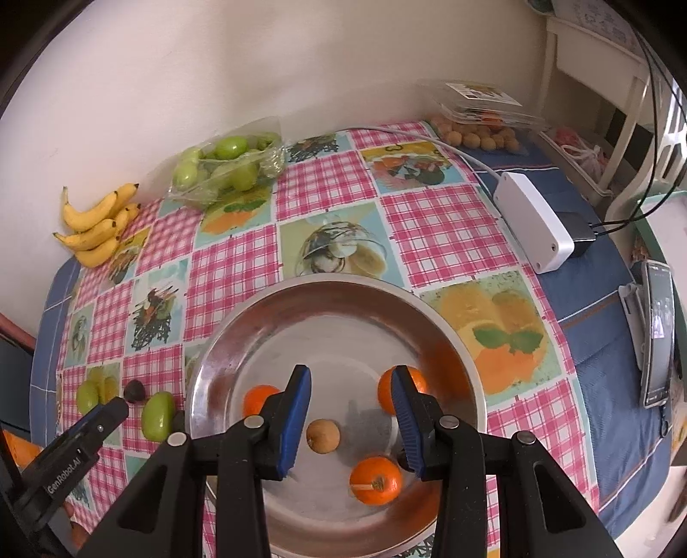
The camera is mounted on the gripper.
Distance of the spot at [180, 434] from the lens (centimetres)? 6.5 cm.
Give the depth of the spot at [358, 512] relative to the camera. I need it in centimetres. 15.7 cm.
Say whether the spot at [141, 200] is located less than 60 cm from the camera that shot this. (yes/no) Yes.
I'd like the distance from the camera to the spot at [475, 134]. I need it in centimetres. 30.5 cm.
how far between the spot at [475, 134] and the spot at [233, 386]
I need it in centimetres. 45.0 cm.
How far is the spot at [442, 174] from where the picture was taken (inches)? 11.4 in.
